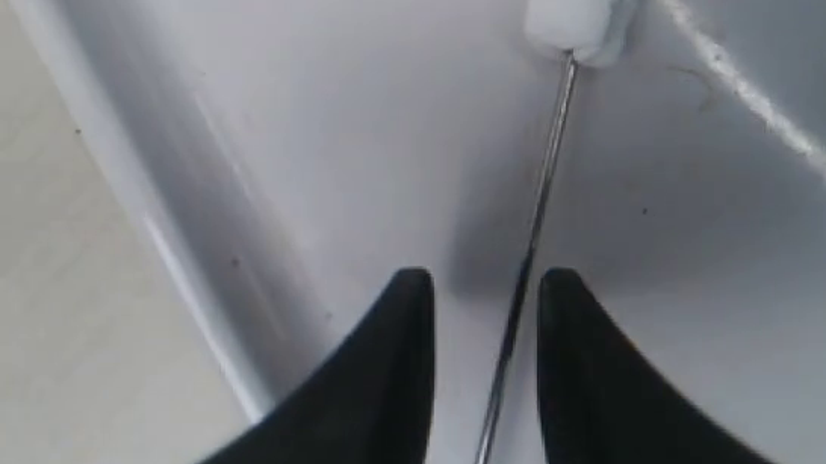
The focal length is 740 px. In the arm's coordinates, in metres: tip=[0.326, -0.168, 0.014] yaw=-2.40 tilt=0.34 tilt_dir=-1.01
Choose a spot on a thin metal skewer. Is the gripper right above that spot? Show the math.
Thin metal skewer: pixel (569, 70)
Where the gripper would land: (484, 293)
Offset right in the image ≈ 0.015 m
Offset up in the image ≈ 0.042 m
Image right, in the arm's axes = (cos(yaw), sin(yaw)) = (cos(-2.40), sin(-2.40)) = (-0.737, -0.675)
Image up, in the arm's axes = (-sin(yaw), cos(yaw)) = (0.675, -0.737)
Move = offset right × image right + offset up × image up = 0.015 × (-0.737, -0.675) + 0.042 × (0.675, -0.737) = (0.017, -0.041) m
Goal = tip + move = (0.326, -0.168) + (0.017, -0.041) = (0.343, -0.209) m
Length of the move = √(0.017² + (-0.041)²) = 0.044 m
Lined up (within 0.02 m)? 0.044 ≥ 0.02, so no
